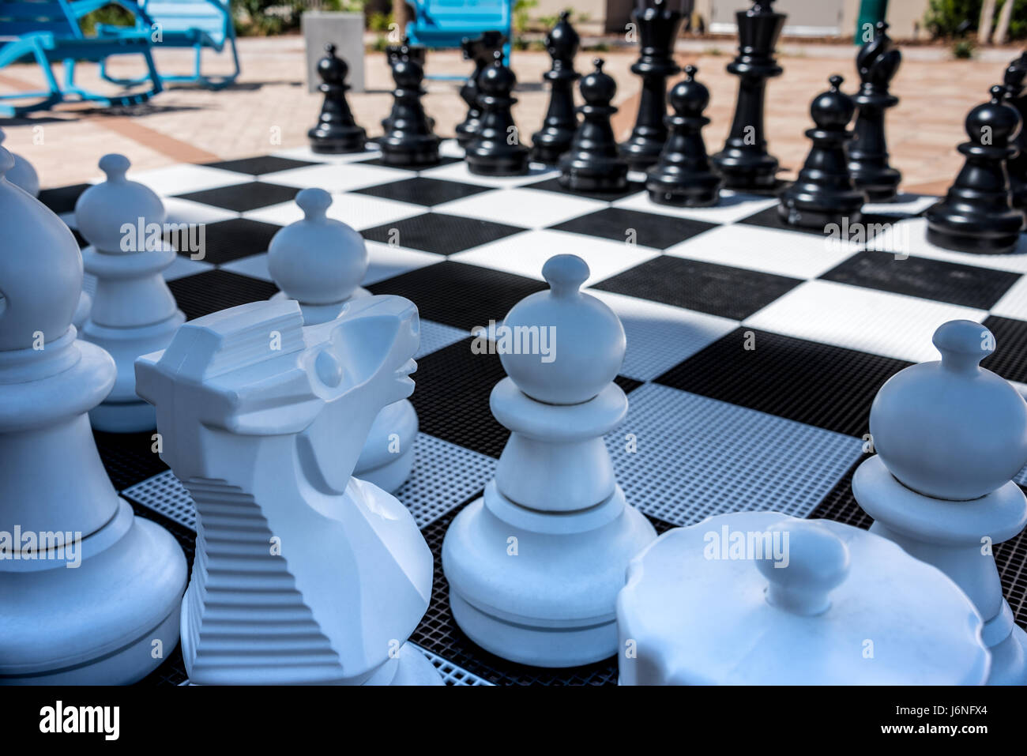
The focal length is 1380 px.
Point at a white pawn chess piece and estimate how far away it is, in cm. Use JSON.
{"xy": [551, 489], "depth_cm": 140.0}
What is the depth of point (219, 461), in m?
1.153
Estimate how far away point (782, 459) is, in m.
1.642
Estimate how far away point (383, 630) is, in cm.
122.8
